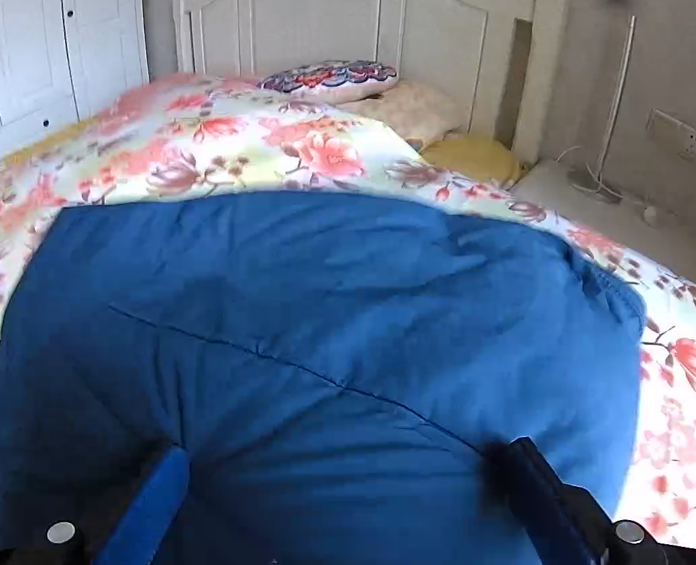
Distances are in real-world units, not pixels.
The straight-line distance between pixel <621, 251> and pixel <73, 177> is 53.8 cm.
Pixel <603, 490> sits 10.6 cm from the camera.
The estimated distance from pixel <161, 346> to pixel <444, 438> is 9.7 cm.
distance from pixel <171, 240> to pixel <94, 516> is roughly 12.7 cm
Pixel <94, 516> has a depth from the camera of 6.7 cm.
